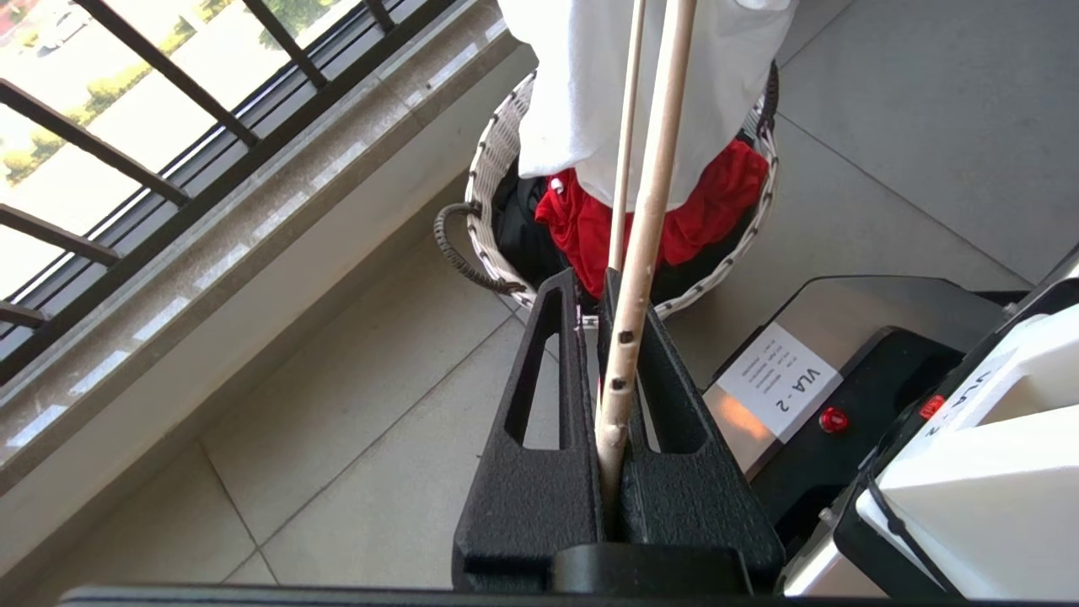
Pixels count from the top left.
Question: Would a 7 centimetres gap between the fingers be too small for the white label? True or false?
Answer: True.

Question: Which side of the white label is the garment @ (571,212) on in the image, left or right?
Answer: left

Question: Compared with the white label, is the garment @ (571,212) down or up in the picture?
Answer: up

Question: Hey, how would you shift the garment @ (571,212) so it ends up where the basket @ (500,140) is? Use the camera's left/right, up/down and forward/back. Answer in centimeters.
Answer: left 9.2 / up 11.0 / forward 7.2

